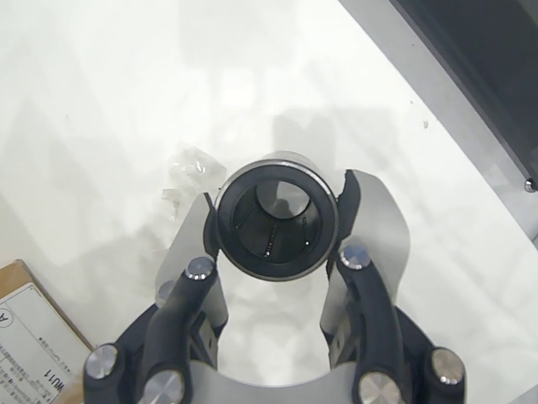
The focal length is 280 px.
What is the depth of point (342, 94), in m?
0.162
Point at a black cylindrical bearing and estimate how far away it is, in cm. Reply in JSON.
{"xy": [277, 221], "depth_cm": 14.4}
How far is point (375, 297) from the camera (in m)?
0.074
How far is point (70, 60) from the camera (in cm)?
17.3
